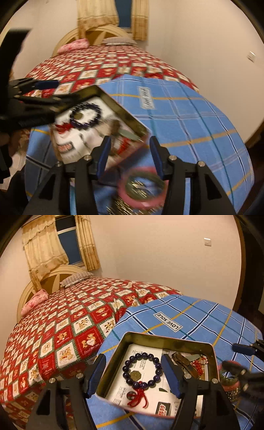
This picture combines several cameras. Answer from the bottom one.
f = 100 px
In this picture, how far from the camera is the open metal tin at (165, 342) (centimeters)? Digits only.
20.9
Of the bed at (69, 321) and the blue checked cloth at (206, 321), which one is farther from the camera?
bed
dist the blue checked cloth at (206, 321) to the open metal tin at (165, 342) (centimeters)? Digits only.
20.4
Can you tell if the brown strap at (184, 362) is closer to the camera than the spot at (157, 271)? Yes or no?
Yes
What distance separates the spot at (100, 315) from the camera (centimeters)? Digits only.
39.1
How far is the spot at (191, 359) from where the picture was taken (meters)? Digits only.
0.192
